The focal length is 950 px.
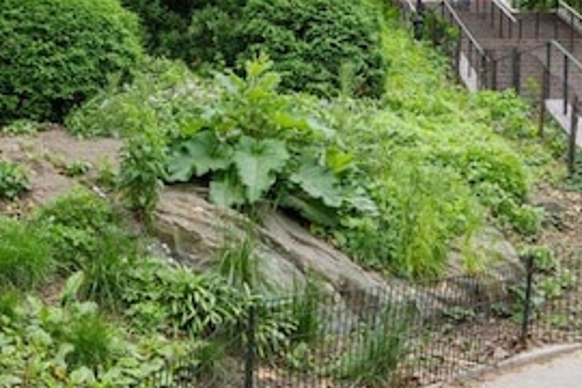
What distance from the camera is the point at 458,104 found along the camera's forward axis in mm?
13522

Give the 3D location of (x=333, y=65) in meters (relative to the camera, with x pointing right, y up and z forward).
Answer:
(0.51, 1.60, 12.02)

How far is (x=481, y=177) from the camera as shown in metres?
10.2

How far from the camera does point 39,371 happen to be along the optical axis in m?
4.69

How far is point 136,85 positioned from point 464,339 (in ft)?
13.6

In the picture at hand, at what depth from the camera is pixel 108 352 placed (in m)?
5.06

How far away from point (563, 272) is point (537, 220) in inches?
32.3

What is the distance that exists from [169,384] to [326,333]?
174cm

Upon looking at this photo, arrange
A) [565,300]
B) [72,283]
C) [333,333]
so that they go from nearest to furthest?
[72,283], [333,333], [565,300]

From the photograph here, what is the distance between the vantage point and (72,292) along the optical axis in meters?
5.47

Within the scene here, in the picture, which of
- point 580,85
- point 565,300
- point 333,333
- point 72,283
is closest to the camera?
point 72,283

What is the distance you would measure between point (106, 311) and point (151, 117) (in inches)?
69.0

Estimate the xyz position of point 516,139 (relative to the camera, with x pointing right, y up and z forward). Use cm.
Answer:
(286, 72, 1279)

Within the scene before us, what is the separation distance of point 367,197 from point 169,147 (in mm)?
1744

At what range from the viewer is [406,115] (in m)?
11.9

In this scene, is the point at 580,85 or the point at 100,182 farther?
the point at 580,85

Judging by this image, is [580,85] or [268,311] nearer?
[268,311]

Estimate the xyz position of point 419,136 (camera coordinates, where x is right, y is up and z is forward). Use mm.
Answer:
(1372, 628, 10648)

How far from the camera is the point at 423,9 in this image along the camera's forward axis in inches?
886

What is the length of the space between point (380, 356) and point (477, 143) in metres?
5.09

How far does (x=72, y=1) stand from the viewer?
937cm

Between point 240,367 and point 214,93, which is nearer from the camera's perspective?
point 240,367

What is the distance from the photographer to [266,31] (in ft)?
39.3
